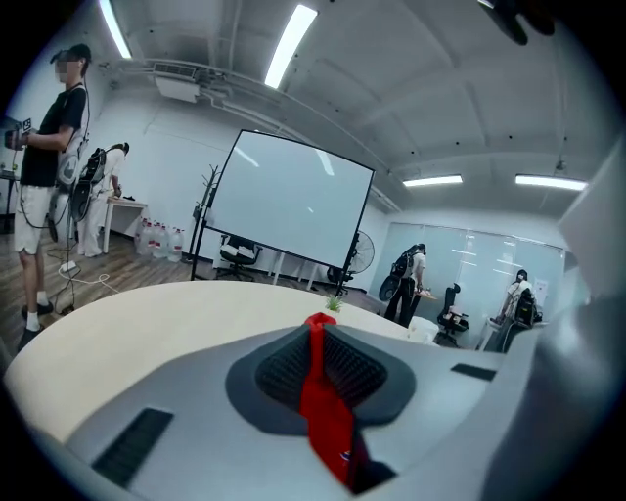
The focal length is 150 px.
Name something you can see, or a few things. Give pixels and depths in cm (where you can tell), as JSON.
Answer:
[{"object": "dark tee", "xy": [44, 148]}, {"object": "large white screen", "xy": [289, 201], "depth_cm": 107.0}]

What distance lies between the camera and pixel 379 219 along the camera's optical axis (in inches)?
164.37

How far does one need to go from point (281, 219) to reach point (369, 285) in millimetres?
4037

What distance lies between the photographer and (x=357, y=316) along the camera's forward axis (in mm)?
550

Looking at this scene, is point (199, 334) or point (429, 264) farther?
point (429, 264)

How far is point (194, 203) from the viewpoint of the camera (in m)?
2.128

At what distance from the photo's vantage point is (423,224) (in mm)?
3300

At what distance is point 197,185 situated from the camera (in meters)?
2.093

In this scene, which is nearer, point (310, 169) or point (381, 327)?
point (381, 327)

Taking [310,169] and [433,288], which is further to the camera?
[433,288]

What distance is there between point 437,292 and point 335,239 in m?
3.142

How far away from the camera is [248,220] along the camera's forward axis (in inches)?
41.73

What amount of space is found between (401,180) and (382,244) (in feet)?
6.806

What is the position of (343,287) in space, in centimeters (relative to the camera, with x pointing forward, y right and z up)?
(410.8, 88.3, -99.6)

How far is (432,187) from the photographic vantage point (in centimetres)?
315.3

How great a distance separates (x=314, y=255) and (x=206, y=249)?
2.321m

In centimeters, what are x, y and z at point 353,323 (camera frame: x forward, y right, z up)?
(47.3, 14.1, -24.6)

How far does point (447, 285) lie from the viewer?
2484 millimetres
